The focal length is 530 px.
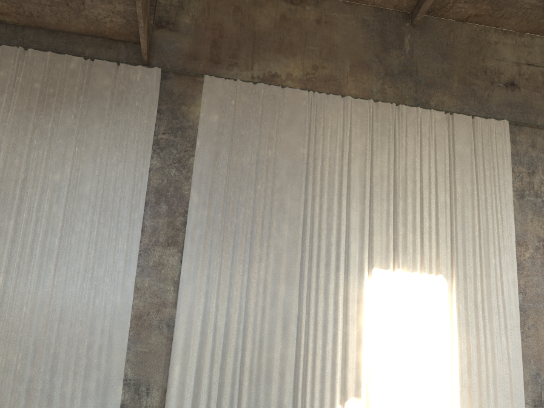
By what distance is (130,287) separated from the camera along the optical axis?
35.6 feet

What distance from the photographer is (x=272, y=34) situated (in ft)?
45.3

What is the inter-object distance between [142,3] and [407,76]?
6.64 m

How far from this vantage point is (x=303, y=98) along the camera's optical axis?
13.1 meters

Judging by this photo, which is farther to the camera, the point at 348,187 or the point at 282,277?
the point at 348,187

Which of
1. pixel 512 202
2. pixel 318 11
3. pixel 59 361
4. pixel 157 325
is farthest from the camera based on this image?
pixel 318 11

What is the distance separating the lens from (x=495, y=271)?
12274mm

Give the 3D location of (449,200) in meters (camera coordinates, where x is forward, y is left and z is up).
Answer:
(12.76, -4.21, 0.08)

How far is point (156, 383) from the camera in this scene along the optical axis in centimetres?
1035

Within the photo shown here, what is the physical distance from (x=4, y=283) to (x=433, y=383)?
29.8 ft

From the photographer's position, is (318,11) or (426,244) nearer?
(426,244)

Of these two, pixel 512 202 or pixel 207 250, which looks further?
pixel 512 202

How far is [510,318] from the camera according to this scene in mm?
11876

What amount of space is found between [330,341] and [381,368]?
125 cm

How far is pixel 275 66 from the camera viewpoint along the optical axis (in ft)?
44.3

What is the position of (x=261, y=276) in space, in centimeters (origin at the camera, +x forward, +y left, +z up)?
(1134, 22, -156)

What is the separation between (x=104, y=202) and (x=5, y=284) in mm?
2542

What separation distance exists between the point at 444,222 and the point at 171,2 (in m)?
8.42

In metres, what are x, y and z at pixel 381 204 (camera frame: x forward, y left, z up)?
(12.43, -2.53, -0.03)

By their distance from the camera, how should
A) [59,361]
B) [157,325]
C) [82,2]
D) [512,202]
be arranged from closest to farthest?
1. [59,361]
2. [157,325]
3. [82,2]
4. [512,202]

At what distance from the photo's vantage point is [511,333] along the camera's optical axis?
1175cm

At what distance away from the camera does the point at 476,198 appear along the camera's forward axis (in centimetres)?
1289

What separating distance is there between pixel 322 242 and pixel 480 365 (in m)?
4.41
